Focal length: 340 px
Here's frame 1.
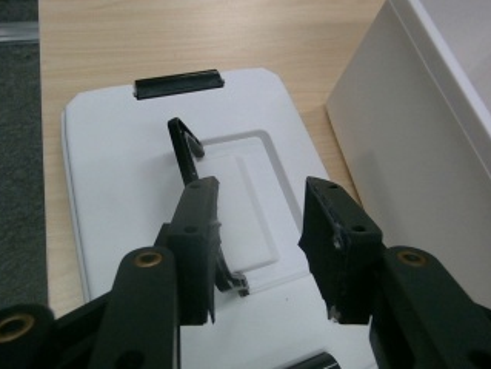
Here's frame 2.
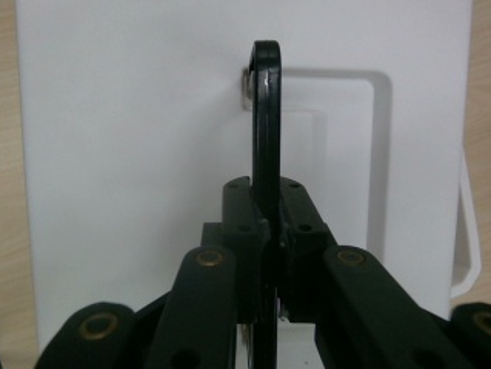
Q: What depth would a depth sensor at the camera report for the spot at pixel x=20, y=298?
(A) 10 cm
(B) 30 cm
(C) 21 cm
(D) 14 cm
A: B
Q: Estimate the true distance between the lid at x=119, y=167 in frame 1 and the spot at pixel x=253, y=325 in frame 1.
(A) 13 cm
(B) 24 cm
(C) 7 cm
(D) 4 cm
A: A
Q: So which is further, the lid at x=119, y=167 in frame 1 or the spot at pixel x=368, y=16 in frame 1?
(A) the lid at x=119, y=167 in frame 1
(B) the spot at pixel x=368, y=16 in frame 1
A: B
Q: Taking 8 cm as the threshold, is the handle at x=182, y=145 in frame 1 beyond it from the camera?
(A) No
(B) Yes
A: B
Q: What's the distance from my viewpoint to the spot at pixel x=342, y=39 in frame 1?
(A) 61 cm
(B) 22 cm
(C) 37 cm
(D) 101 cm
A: C
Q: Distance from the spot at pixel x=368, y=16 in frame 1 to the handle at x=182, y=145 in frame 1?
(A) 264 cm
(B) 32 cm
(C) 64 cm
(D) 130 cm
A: B
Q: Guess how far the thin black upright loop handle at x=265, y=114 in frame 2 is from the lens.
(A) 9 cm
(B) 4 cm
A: A
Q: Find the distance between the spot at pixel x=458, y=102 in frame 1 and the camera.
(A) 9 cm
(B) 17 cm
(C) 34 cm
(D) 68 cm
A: B
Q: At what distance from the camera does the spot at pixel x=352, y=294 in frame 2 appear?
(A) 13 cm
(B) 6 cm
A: B
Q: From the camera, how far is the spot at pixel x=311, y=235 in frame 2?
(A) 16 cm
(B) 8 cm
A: B
